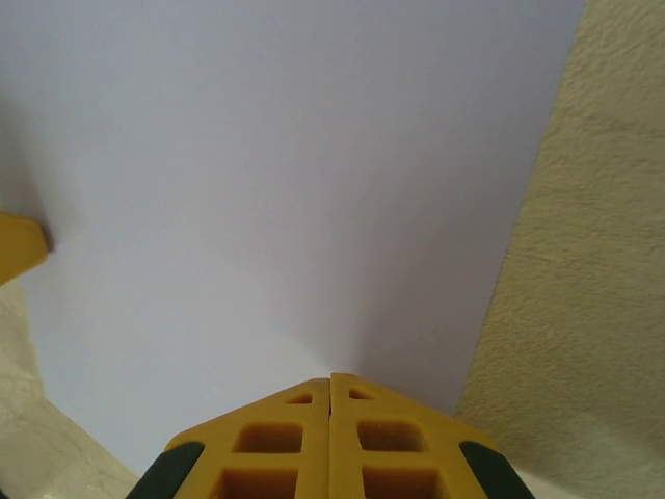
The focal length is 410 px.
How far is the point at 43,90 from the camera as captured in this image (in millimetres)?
133

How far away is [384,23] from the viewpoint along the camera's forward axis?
7.1cm

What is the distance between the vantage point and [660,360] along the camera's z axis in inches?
2.57

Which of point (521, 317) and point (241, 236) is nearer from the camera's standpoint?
point (521, 317)

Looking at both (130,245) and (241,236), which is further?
(130,245)

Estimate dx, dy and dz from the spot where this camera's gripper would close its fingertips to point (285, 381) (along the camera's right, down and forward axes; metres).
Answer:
(-0.013, 0.003, 0.020)

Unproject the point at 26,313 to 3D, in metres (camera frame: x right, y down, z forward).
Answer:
(-0.148, 0.032, 0.198)

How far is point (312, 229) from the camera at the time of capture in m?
0.09

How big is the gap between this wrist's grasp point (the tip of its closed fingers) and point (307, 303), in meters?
0.02

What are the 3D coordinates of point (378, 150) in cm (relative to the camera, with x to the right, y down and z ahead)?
(0.9, -1.9, 7.9)

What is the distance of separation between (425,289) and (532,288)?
0.02 m

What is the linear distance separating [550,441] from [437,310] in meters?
0.03

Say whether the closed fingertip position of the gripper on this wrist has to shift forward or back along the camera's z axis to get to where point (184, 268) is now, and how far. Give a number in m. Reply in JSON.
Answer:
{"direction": "forward", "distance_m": 0.028}

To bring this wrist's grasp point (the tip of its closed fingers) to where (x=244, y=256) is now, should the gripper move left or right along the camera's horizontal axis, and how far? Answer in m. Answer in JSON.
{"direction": "left", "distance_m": 0.023}

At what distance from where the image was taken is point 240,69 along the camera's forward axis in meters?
0.09

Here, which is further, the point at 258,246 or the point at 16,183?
the point at 16,183

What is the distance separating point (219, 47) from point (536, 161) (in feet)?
0.23

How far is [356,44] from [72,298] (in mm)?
156

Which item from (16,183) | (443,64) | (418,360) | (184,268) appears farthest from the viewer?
(16,183)

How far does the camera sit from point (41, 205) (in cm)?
15.8

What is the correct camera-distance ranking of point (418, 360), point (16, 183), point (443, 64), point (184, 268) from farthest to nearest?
point (16, 183) > point (184, 268) > point (418, 360) > point (443, 64)

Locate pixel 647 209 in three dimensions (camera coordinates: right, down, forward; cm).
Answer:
(4.7, -0.6, 6.0)

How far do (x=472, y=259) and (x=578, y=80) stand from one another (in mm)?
33

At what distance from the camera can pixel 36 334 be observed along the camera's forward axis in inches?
7.83

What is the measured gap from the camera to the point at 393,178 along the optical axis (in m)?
0.08

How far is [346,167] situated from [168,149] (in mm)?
54

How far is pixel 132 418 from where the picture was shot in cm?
17.1
